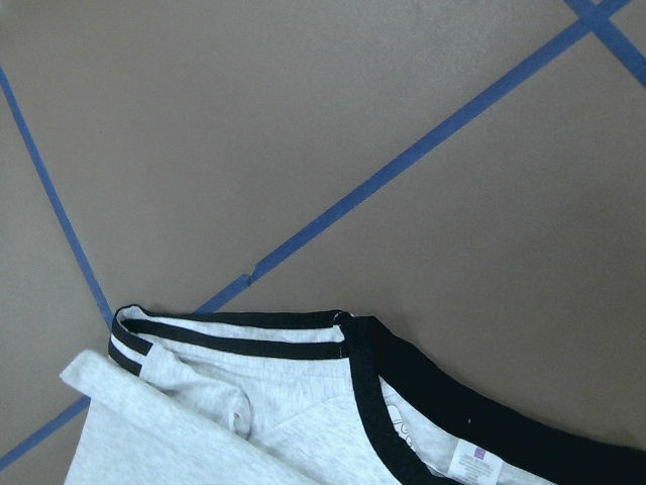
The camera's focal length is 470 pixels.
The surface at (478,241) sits 28 centimeters from the camera.
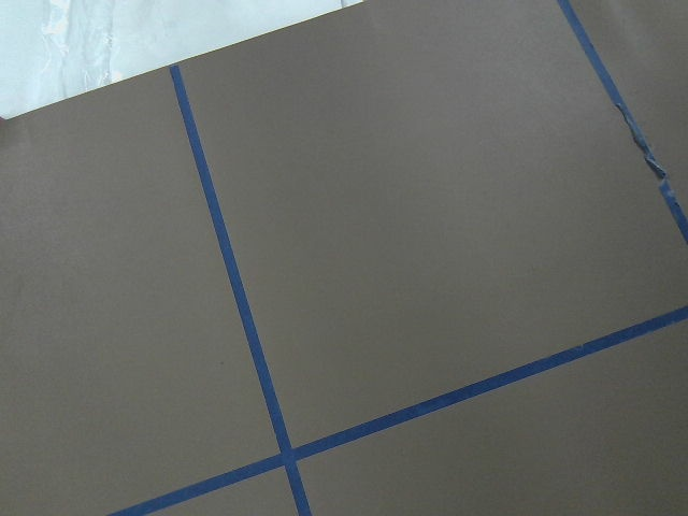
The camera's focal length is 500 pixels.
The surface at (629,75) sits 49 centimeters from the camera.
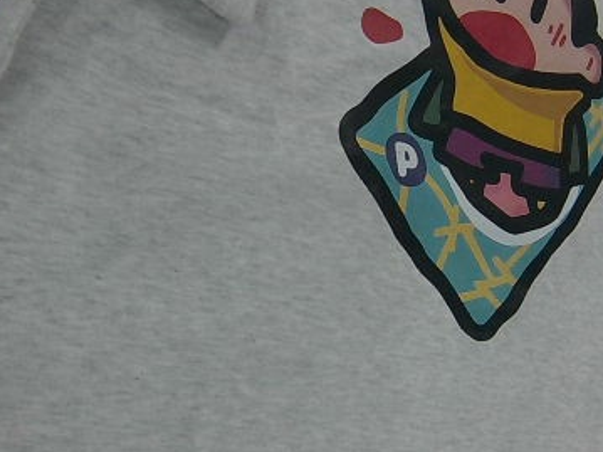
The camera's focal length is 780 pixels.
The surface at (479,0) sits 38 centimeters from the camera.
